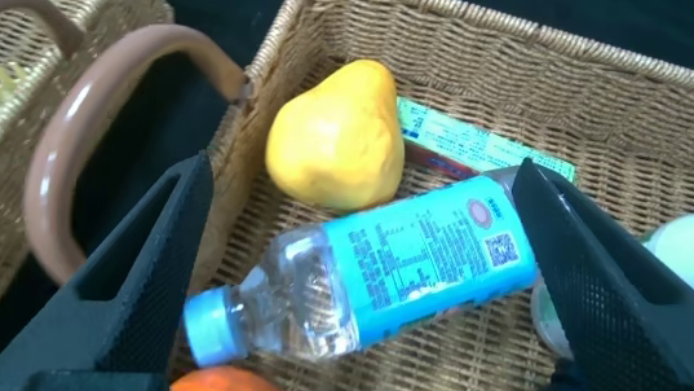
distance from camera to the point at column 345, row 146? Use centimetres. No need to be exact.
18 centimetres, roughly.

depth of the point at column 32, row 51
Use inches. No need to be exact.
11 inches, roughly.

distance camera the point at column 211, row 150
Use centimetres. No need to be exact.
I'd say 18 centimetres.

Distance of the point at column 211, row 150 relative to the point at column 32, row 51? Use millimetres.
192 millimetres or so.

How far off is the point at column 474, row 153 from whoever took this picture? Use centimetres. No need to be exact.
Its depth is about 24 centimetres.

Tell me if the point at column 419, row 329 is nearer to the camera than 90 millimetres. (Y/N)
N.

